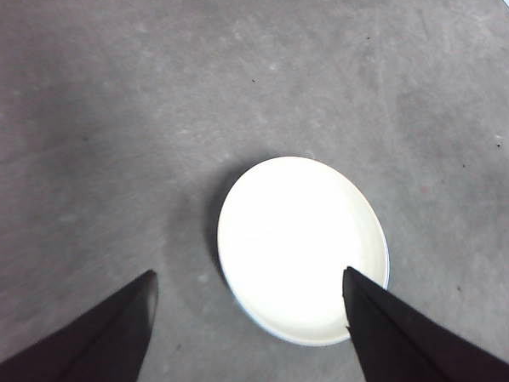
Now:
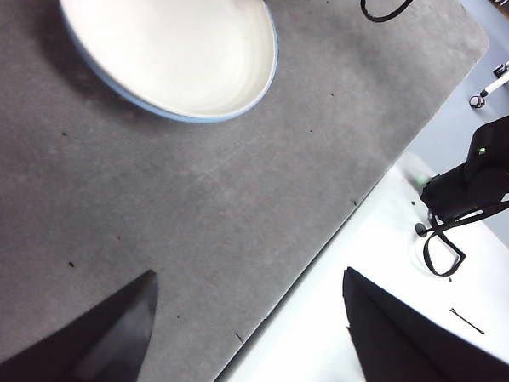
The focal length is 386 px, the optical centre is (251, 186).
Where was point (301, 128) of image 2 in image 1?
hidden
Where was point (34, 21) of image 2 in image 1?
[168, 220]
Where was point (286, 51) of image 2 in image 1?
[410, 234]
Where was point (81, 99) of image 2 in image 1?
[198, 308]
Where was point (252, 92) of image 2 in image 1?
hidden
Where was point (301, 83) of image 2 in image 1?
[423, 276]
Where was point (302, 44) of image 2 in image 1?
[429, 224]
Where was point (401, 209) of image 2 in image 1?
out of view
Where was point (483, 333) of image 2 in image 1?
out of view
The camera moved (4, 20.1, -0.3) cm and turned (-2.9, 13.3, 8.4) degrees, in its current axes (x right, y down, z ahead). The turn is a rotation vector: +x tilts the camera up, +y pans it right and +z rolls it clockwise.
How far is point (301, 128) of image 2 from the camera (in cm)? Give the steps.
Same point in image 1: hidden, so can't triangulate
Depth by eye: about 49.0 cm
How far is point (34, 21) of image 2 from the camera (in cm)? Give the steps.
Same point in image 1: (168, 220)
Lens distortion: small
With the camera's turn undone = (168, 220) rotated by (2.9, -13.3, -8.4) degrees = (73, 222)
Shift in y = 222 - 21 = 201 px
Pixels from centre = 222 - 186 = 36 px
Depth = (focal length * move down - pixels from centre * move ahead) / shift = (386 * 20.1 - 36 * (-0.3)) / 201 = (7758.6 - (-10.8)) / 201 = 7769.4 / 201 = 38.7 cm
